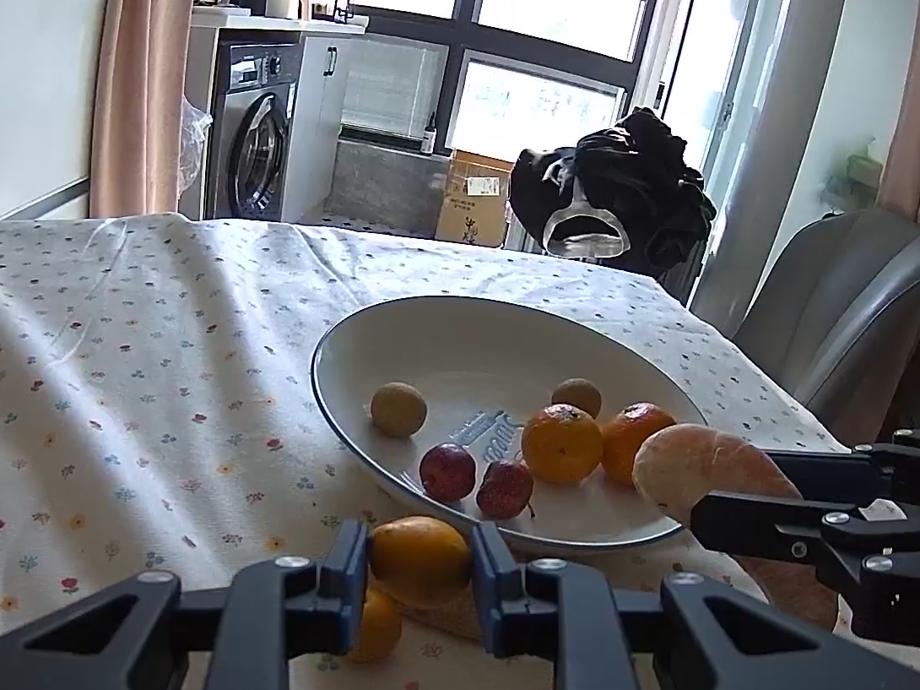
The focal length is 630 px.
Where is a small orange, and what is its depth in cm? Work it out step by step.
Location: (563, 442)
Edge pixels: (522, 443), (602, 443)
Span in the image = 602 - 522 = 80 px
Physical span: about 3.9 cm
Depth = focal length * physical span / span in the image = 630 * 3.9 / 80 = 30.7 cm
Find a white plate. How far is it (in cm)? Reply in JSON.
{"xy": [488, 362], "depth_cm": 37.4}
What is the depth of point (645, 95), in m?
2.439
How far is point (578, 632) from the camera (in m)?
0.079
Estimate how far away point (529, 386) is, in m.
0.372
